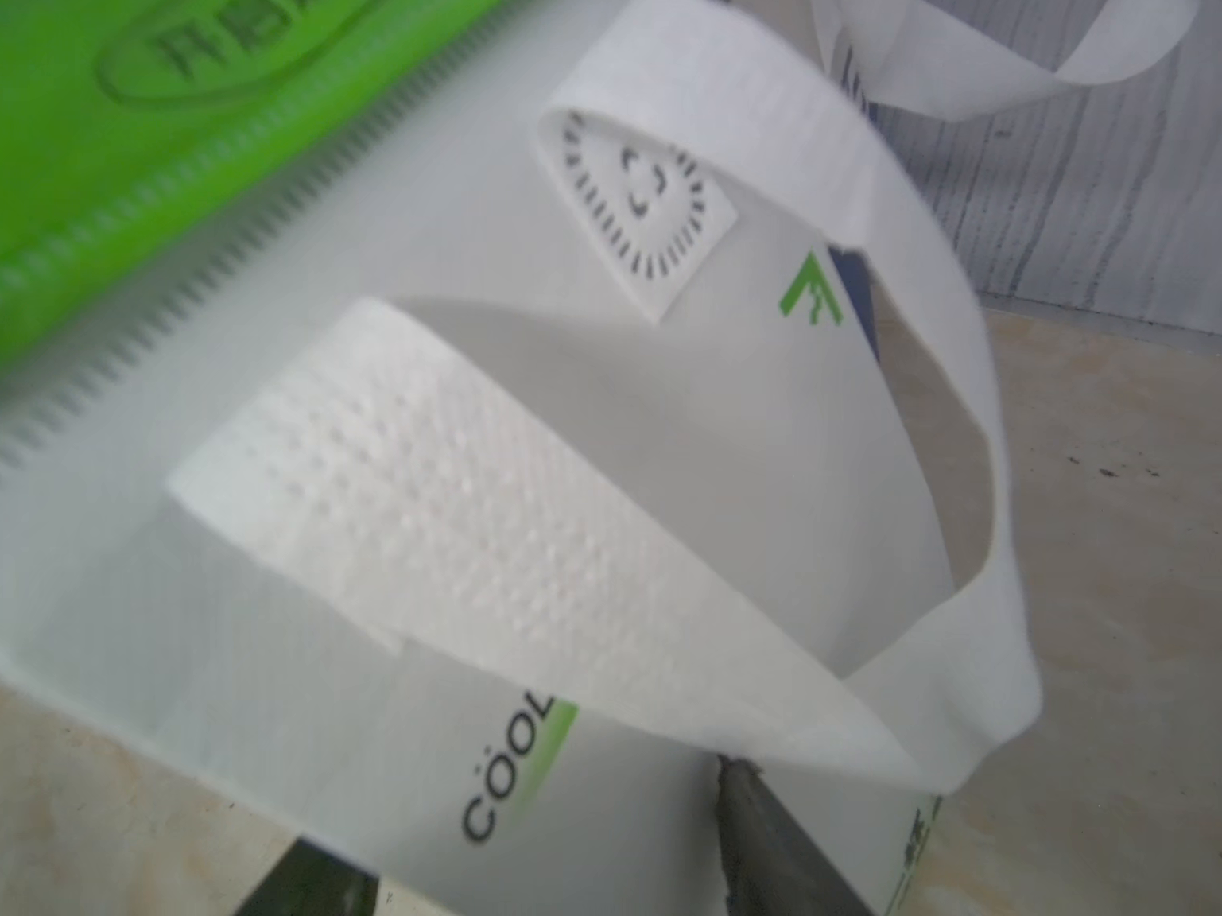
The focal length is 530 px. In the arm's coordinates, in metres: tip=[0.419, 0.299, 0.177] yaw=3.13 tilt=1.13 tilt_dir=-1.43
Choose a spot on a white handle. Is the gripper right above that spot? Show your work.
White handle: at (936, 69)
Spot straight below the gripper: (675, 848)
Offset right in the image ≈ 0.114 m
Offset up in the image ≈ 0.154 m
Image right, in the arm's axes = (cos(yaw), sin(yaw)) = (cos(3.13), sin(3.13)) = (-1.000, 0.012)
Image up, in the arm's axes = (-sin(yaw), cos(yaw)) = (-0.012, -1.000)
Move = offset right × image right + offset up × image up = 0.114 × (-1.000, 0.012) + 0.154 × (-0.012, -1.000) = (-0.116, -0.153) m
Goal = tip + move = (0.419, 0.299) + (-0.116, -0.153) = (0.303, 0.146) m
Length of the move = √((-0.116)² + (-0.153)²) = 0.192 m
Lined up (within 0.02 m)? 0.192 ≥ 0.02, so no
